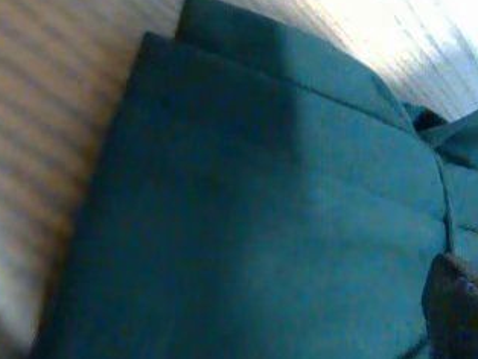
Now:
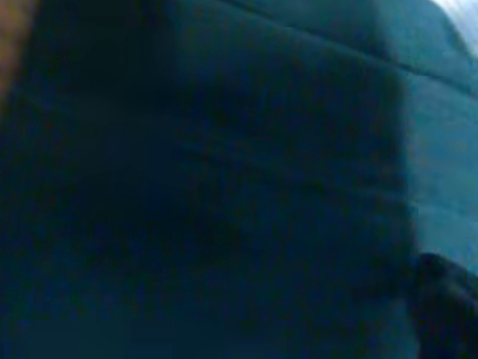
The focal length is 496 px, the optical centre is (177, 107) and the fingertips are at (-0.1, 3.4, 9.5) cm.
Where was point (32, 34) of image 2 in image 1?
[127, 76]
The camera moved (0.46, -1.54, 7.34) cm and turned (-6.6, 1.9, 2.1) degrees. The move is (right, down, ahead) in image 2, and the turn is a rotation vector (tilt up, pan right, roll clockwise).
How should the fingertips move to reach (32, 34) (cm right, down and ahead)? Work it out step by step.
Match in image 1: (127, 76)
Lens distortion: small
Without the rotation = (127, 76) rotated by (6.6, -1.9, -2.1) degrees = (107, 20)
Disparity in x = 107 - 32 = 75 px
Pixels from centre = 107 - 177 = -70 px
Depth = (focal length · move right - pixels from centre · move ahead) / disparity = (496 · 0.46 - (-70) · 7.34) / 75 = (228.16 - (-513.8)) / 75 = 741.96 / 75 = 9.9 cm
Right of the camera = (x - centre x) · depth / focal length = (32 - 177) · 9.9 / 496 = -2.9 cm
Down from the camera = (y - centre y) · depth / focal length = (34 - 107) · 9.9 / 496 = -1.5 cm
Offset = (right, down, depth) - fingertips = (-2.9, -1.5, 9.9) - (-0.1, 3.4, 9.5) = (-2.8, -4.9, 0.4) cm
If I closed now, would that point be between the fingertips? no
